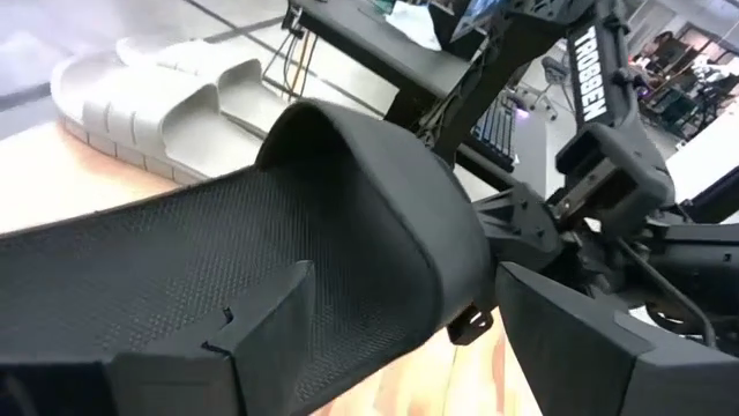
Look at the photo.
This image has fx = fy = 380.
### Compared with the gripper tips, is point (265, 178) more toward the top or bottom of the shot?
top

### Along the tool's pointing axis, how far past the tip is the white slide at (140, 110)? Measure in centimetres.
22.0cm

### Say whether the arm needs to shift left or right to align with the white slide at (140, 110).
left

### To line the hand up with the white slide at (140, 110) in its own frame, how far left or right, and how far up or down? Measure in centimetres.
left: 20.4cm / up: 2.9cm

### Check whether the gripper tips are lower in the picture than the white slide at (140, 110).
yes

